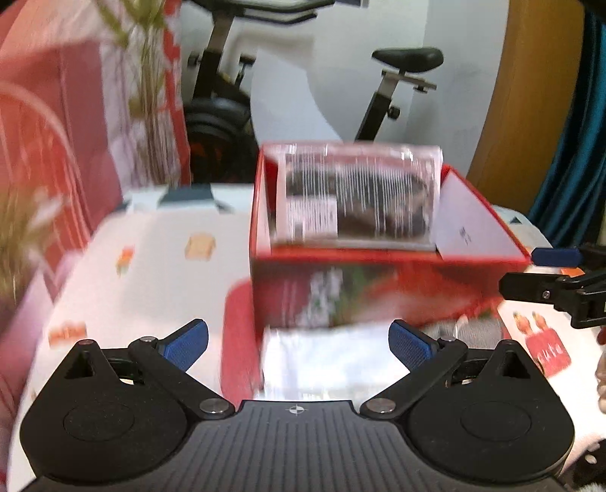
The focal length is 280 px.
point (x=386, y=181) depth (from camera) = 15.1 inches
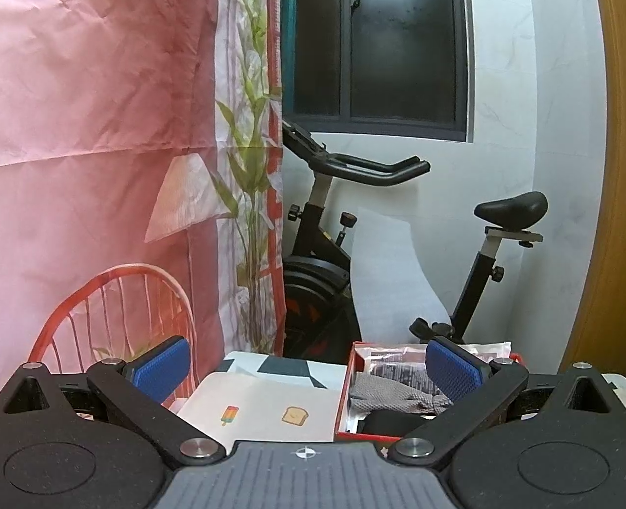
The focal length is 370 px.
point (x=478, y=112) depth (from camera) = 48.2 inches
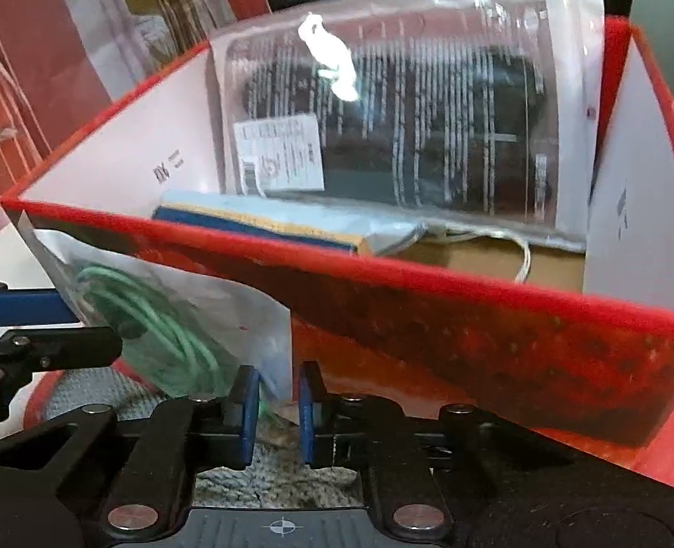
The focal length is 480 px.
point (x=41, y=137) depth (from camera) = 19.5 inches
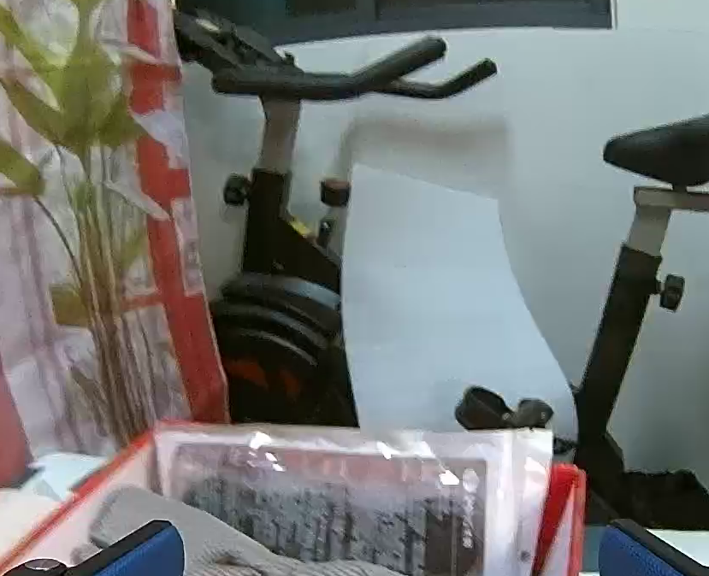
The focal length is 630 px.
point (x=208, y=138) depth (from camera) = 42.8 inches
